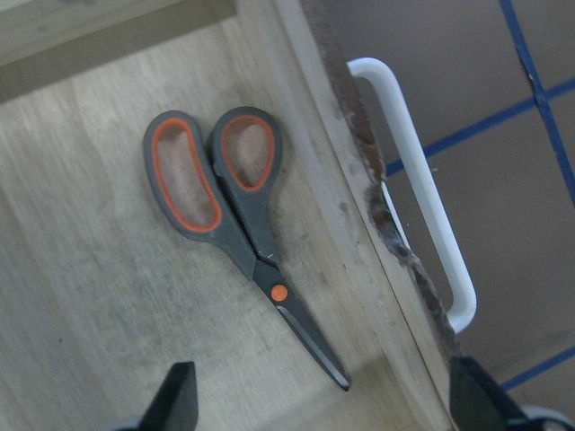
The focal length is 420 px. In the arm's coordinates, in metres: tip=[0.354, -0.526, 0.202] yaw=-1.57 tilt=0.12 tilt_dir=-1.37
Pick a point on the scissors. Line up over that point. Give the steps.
Scissors: at (236, 226)
Where the gripper would land: (293, 300)
Offset right in the image ≈ -0.032 m
Offset up in the image ≈ 0.047 m
Image right, in the arm's axes = (cos(yaw), sin(yaw)) = (cos(-1.57), sin(-1.57)) = (0.001, -1.000)
Image up, in the arm's axes = (-sin(yaw), cos(yaw)) = (1.000, 0.001)
Move = offset right * image right + offset up * image up = -0.032 * (0.001, -1.000) + 0.047 * (1.000, 0.001) = (0.047, 0.032) m
Goal = tip + move = (0.354, -0.526) + (0.047, 0.032) = (0.401, -0.494) m
Length of the move = sqrt(0.047^2 + 0.032^2) = 0.057 m
Lined up before moving (within 0.02 m)? 0.057 >= 0.02, so no
